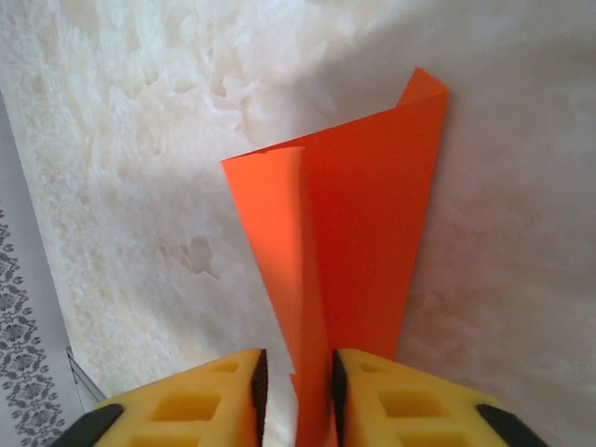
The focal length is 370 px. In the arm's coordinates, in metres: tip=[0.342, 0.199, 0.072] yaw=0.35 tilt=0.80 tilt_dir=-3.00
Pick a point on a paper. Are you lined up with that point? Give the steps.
Paper: pixel (355, 213)
Spot straight below the gripper: (404, 296)
Offset right in the picture ≈ -0.012 m
Offset up in the picture ≈ 0.031 m
Picture right, in the arm's axes = (cos(yaw), sin(yaw)) = (cos(0.35), sin(0.35)) = (0.939, 0.343)
Picture up, in the arm's axes = (-sin(yaw), cos(yaw)) = (-0.343, 0.939)
Move = offset right * picture right + offset up * picture up = -0.012 * (0.939, 0.343) + 0.031 * (-0.343, 0.939) = (-0.022, 0.025) m
Goal = tip + move = (0.342, 0.199) + (-0.022, 0.025) = (0.320, 0.224) m
Distance to move = sqrt((-0.022)^2 + 0.025^2) = 0.033 m
Lined up (within 0.02 m)? 0.033 >= 0.02, so no
